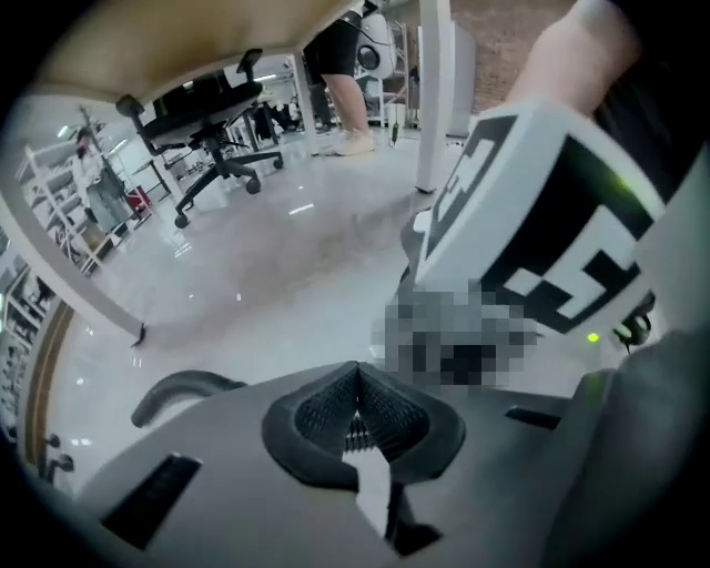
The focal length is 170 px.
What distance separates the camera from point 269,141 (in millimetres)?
2374

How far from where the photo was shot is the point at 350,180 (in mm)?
571

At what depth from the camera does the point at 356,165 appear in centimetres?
69.1

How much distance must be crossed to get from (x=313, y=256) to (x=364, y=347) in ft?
0.665

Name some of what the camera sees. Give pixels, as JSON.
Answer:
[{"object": "white leg", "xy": [434, 100]}, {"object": "person", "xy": [340, 67]}, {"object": "black swivel chair", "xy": [211, 121]}]

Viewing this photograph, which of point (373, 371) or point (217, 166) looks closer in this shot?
point (373, 371)

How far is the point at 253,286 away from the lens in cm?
29.1

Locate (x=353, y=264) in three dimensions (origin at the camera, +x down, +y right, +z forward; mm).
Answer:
(-31, -2, 306)

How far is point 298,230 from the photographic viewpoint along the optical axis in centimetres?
39.1

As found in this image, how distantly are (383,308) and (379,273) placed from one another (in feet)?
0.228

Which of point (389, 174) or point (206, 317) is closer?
point (206, 317)

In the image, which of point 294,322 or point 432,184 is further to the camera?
point 432,184

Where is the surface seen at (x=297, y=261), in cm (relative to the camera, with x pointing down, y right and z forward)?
(-4.0, -11.3, 32.4)

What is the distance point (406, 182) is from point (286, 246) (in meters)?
0.468

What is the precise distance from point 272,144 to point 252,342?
10.411ft

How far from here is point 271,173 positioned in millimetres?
786

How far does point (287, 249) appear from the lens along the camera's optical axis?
1.147 ft

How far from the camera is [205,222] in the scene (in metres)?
0.512
